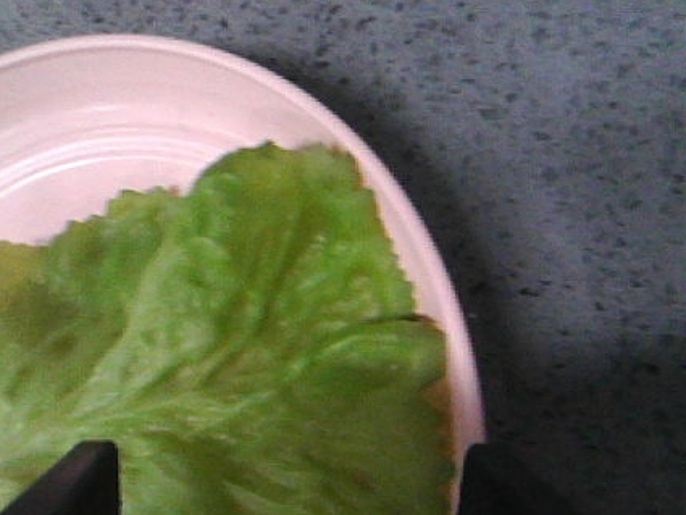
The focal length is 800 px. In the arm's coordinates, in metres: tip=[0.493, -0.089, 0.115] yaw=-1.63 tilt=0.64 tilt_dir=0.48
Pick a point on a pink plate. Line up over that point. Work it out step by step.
Pink plate: pixel (20, 146)
Going straight down, the gripper lands at: (350, 491)
Error right in the image ≈ -0.091 m
Error up in the image ≈ 0.083 m
Image right, in the arm's axes = (cos(yaw), sin(yaw)) = (cos(-1.63), sin(-1.63)) = (-0.059, -0.998)
Image up, in the arm's axes = (-sin(yaw), cos(yaw)) = (0.998, -0.059)
Move = error right * image right + error up * image up = -0.091 * (-0.059, -0.998) + 0.083 * (0.998, -0.059) = (0.088, 0.086) m
New position = tip + move = (0.493, -0.089) + (0.088, 0.086) = (0.581, -0.003) m
Length of the move = sqrt(0.088^2 + 0.086^2) = 0.123 m
Already lined up (within 0.02 m)? 0.123 >= 0.02, so no
